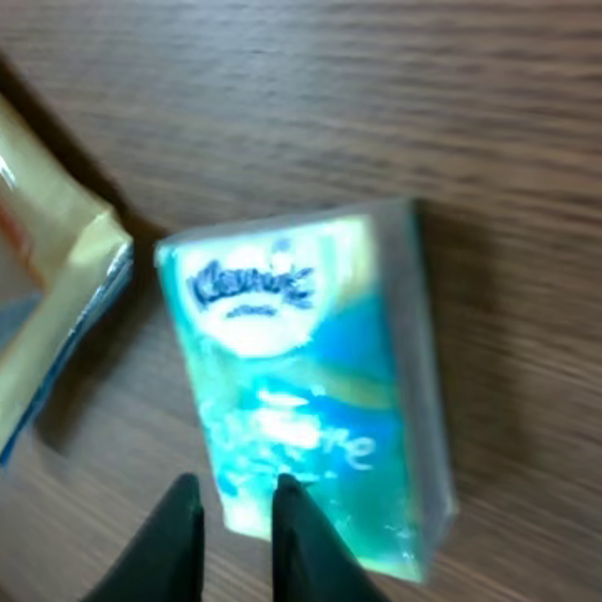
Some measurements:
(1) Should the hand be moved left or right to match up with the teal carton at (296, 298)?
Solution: right
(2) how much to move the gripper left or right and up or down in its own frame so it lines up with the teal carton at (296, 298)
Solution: 1 centimetre right, then 3 centimetres up
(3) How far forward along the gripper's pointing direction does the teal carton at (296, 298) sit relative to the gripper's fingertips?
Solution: approx. 2 centimetres
